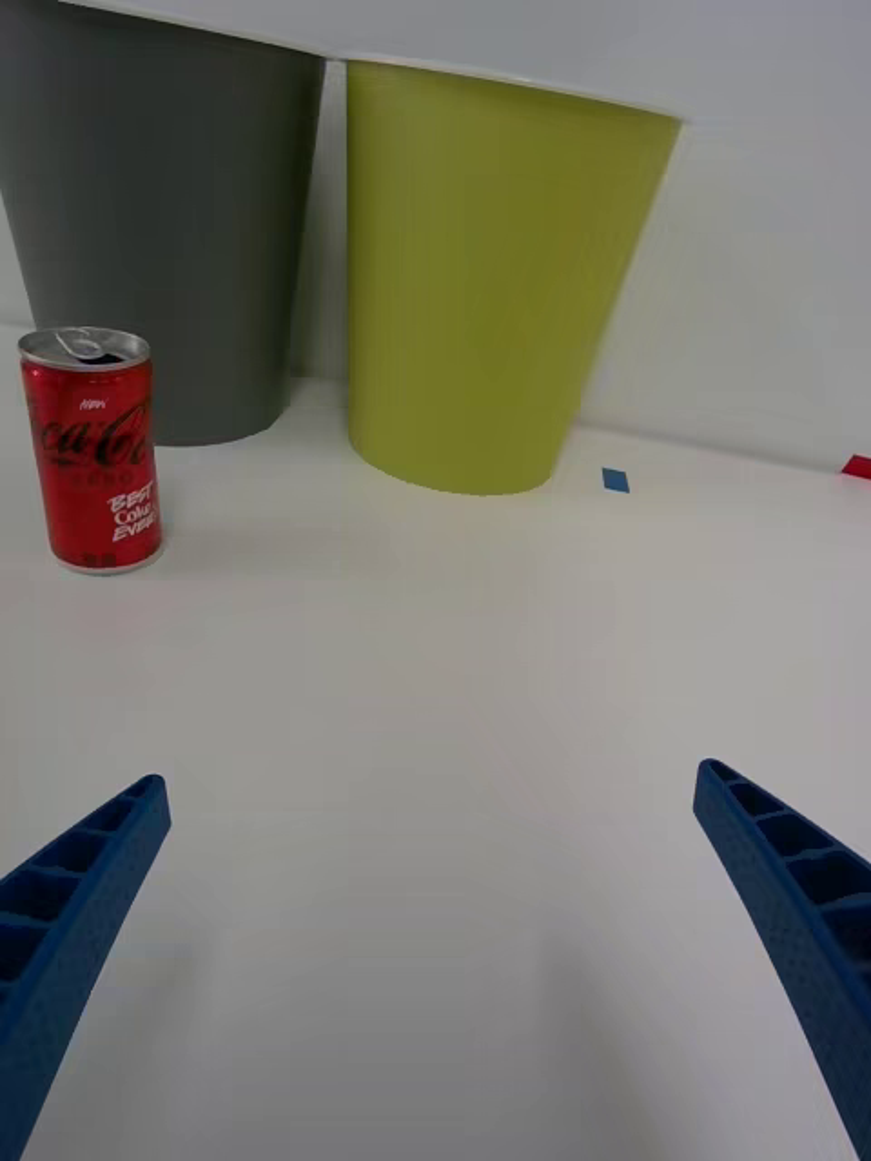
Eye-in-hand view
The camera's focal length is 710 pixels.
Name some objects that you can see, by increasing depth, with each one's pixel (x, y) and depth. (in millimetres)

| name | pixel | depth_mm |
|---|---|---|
| red soda can | [88, 389] | 292 |
| dark gray bin | [155, 176] | 373 |
| yellow-green bin | [494, 225] | 376 |

